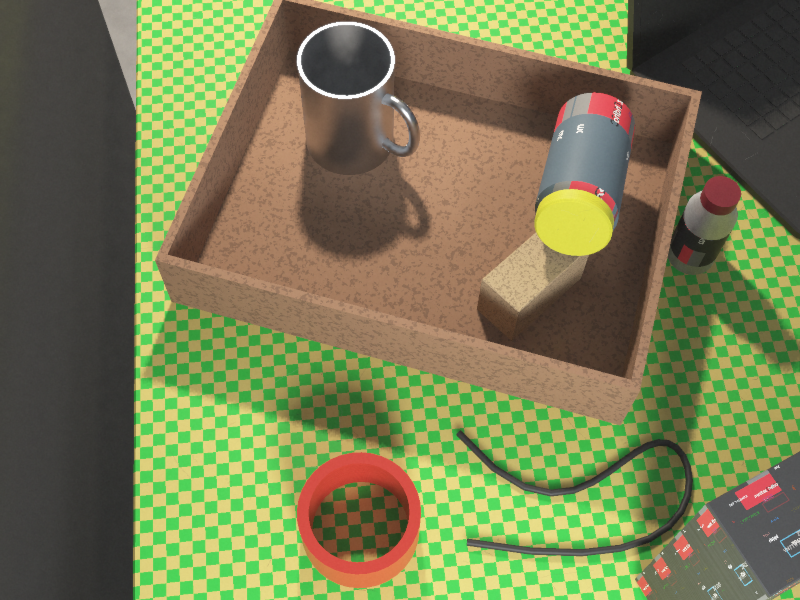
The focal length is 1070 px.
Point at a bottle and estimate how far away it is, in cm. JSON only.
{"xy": [705, 226], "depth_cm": 88.8}
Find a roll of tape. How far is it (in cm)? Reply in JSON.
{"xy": [349, 474], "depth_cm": 84.3}
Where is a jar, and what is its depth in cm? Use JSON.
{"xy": [584, 174], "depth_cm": 85.1}
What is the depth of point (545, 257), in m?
0.891
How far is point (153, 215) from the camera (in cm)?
97.6
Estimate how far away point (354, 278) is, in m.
0.945
